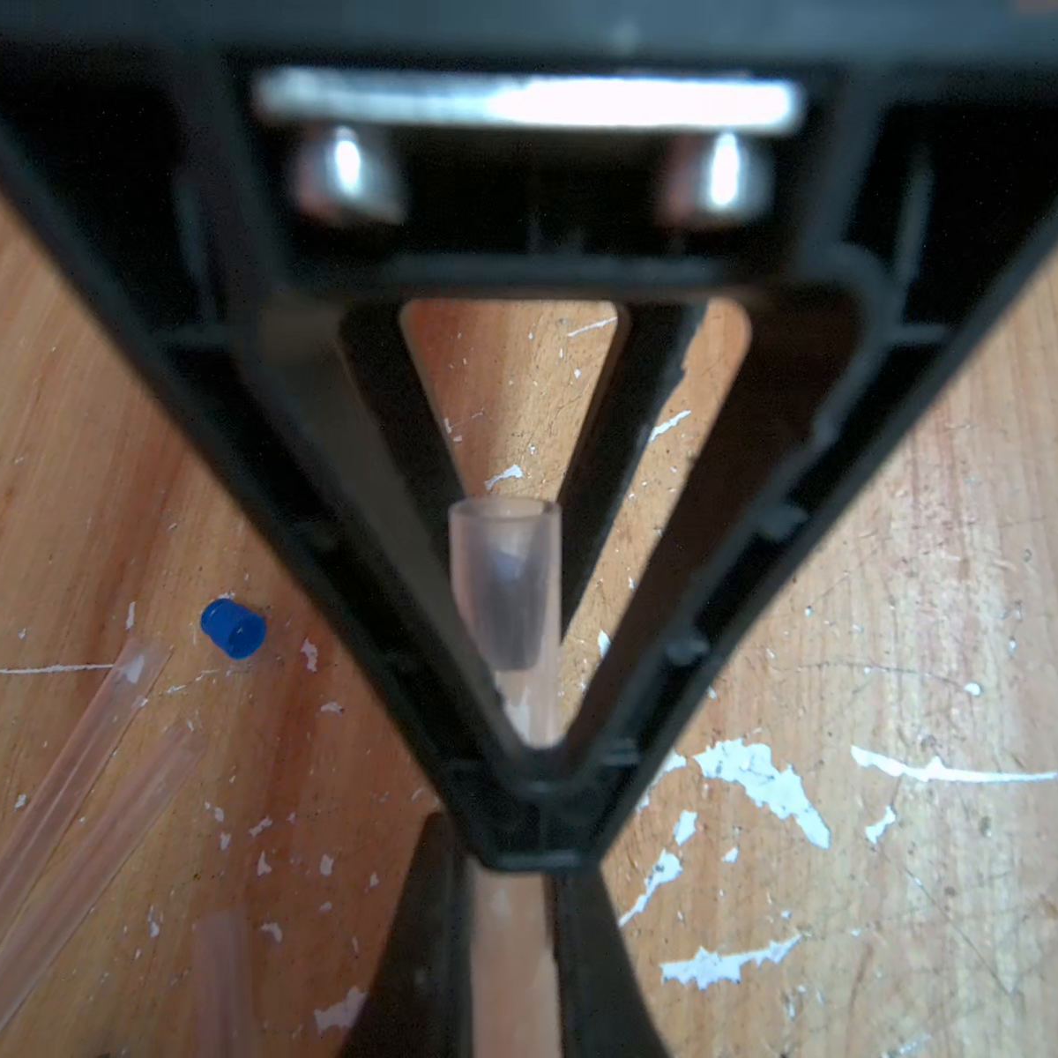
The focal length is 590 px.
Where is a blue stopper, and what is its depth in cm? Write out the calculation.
Position in the image: (232, 626)
Edge pixels: (211, 603), (257, 648)
Size in the image = √((257 − 211)² + (648 − 603)²) = 64 px
Physical size ≈ 2.3 cm
Depth = focal length × physical size / size in the image = 590 × 2.3 / 64 = 21.2 cm
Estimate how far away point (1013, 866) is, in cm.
15.4
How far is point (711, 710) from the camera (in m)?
0.182
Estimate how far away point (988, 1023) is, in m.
0.145
